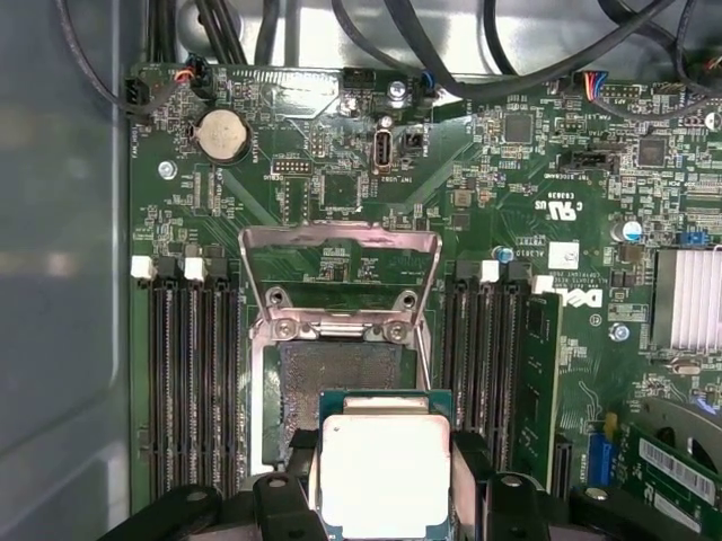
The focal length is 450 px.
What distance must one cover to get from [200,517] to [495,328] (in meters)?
0.136

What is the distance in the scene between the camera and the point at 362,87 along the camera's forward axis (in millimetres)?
186

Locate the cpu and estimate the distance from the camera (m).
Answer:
(384,467), 0.141 m

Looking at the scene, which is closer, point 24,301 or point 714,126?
point 24,301

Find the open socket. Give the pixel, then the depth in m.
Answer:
(340, 378), 0.191 m

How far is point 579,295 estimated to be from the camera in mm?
194

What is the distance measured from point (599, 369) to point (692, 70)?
0.133 m

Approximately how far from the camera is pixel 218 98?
18.6 centimetres

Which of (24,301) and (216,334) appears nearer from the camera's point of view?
(24,301)

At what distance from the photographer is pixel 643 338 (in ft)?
0.641

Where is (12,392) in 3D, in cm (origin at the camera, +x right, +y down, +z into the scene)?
(-10.2, 3.4, 12.9)

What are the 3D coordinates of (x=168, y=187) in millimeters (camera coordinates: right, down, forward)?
(-81, -37, 188)

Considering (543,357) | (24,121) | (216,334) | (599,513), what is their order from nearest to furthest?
(599,513) → (24,121) → (543,357) → (216,334)

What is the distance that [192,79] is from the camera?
16.9 cm

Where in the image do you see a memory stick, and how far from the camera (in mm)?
(540, 384), 172 mm

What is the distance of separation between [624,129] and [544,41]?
5.4cm

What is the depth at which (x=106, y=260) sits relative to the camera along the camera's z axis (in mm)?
178

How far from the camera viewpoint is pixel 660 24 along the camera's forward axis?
18.9 cm

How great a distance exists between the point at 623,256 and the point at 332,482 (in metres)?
0.151

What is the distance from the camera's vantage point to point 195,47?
19.9 cm
